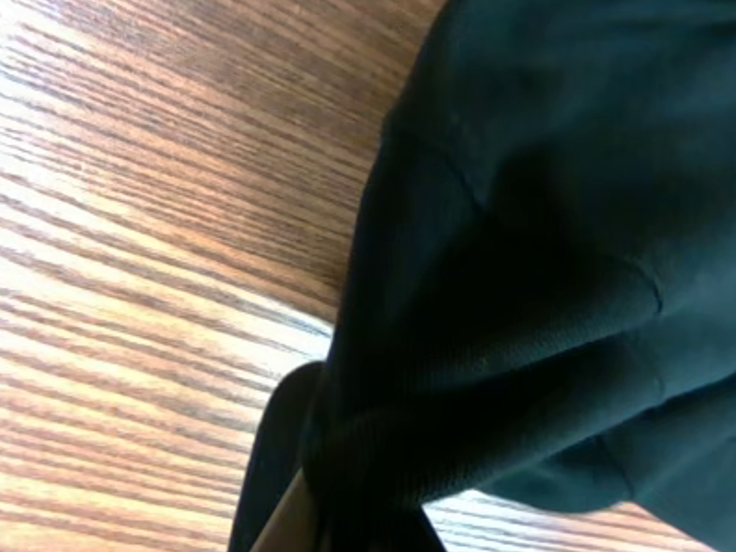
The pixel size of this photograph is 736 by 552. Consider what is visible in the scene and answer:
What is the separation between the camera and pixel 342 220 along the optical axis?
0.469 ft

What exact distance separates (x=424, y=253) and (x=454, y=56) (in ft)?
0.157

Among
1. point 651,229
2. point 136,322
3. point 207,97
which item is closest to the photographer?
point 207,97

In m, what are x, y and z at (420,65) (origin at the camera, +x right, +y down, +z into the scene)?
(0.011, -0.044, 0.126)

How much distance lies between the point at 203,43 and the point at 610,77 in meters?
0.093

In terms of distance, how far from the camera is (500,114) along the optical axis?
0.453 ft

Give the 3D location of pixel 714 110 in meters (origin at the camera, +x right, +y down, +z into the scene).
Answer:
(0.090, -0.043, 0.156)

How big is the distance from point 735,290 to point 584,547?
0.153m

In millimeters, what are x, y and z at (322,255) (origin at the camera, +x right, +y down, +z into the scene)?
(-11, -5, 147)

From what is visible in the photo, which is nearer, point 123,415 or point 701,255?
point 123,415

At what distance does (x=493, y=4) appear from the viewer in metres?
0.122

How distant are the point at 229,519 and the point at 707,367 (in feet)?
0.574

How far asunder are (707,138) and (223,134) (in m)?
0.126

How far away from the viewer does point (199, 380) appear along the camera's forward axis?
0.522ft

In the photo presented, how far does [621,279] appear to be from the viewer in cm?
17.5

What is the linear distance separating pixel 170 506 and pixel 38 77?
13.3cm

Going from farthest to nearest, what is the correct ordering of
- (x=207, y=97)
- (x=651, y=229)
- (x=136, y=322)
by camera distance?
(x=651, y=229)
(x=136, y=322)
(x=207, y=97)

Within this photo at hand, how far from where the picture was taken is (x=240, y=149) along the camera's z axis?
12.6 cm

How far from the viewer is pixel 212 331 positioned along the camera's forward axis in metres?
0.151

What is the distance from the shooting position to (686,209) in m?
0.171

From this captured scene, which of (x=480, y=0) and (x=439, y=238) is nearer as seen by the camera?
(x=480, y=0)

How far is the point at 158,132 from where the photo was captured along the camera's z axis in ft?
0.389

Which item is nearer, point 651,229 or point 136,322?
point 136,322
